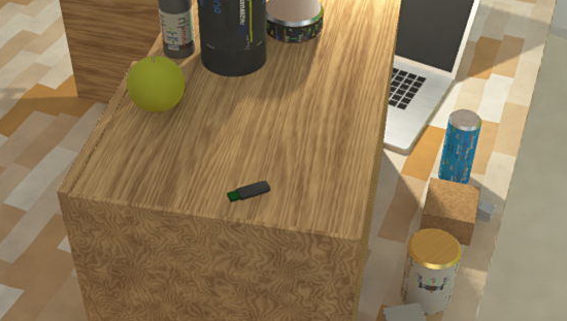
**From this vantage point, how far off is the cube at (486, 211), in m? Roughly is fine. Answer in a sentence.**
From the viewpoint of this photo, the cube at (486, 211) is 1.3 m away.

**Compute the depth of the can at (430, 269) in camera coordinates. (Unit: m) Roughly is fine. Answer in a sentence.**
Along the camera's viewing axis, the can at (430, 269) is 1.1 m out.

**Is the spot at (282, 62) farther from the camera than the box at (451, 209), or is it the other way around? Answer in a sentence.**
Of the pair the spot at (282, 62) and the box at (451, 209), the one farther out is the box at (451, 209).

**The spot at (45, 297) — depth, in m? Roughly is fine. Answer in a sentence.**
Along the camera's viewing axis, the spot at (45, 297) is 1.2 m out.

**What's the range from the camera to the spot at (435, 96), in m? Roughly is fine. Answer in a sentence.**
The distance between the lens and the spot at (435, 96) is 1.5 m.

**Of the two, the spot at (493, 195) and the spot at (264, 159), which is closest to the camera? Answer in a sentence.**
The nearer to the camera, of the spot at (493, 195) and the spot at (264, 159), is the spot at (264, 159).

**Given the spot at (442, 10) and the spot at (157, 99), return the one farther from the camera. Answer in a sentence.**
For the spot at (442, 10) versus the spot at (157, 99), the deeper object is the spot at (442, 10).

